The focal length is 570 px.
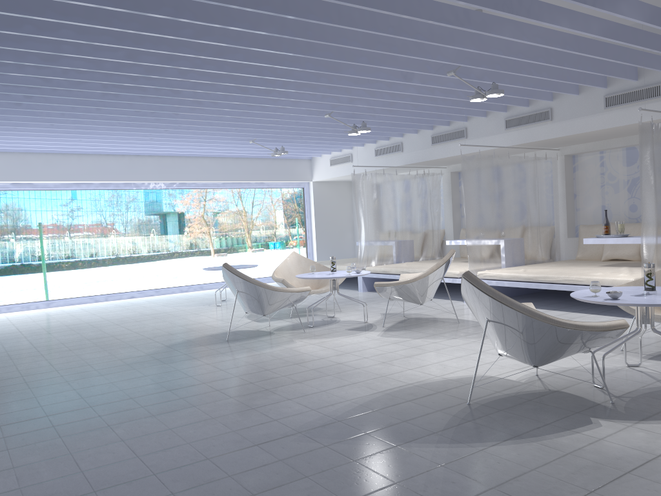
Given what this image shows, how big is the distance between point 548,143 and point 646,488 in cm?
616

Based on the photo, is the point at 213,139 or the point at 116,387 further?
the point at 213,139

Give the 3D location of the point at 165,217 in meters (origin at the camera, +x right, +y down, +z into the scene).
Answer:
(-3.42, -0.62, 11.87)

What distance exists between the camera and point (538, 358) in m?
3.12

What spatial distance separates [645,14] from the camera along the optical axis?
14.2 feet

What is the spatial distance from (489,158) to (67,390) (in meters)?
5.59

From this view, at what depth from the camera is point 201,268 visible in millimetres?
12306

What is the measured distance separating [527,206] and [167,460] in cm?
639

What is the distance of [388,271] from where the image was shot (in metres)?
8.37

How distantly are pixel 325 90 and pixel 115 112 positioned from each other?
2451mm

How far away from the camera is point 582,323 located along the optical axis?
296 cm

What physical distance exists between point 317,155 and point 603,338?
29.0 feet

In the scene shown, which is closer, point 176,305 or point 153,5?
point 153,5

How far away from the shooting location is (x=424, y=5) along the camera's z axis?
3.99 metres

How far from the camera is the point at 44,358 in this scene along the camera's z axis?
204 inches

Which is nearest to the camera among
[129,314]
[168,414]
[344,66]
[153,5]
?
[168,414]

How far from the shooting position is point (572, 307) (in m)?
6.43

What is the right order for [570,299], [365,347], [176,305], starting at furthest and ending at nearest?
1. [176,305]
2. [570,299]
3. [365,347]

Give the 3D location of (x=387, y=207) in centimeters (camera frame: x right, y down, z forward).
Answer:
(93, -65, 929)

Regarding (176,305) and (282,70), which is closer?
(282,70)

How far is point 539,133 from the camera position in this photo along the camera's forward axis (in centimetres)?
730

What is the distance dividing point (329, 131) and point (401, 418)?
6.16 meters

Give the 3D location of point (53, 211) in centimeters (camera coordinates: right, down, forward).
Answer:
(-516, -68, 1069)
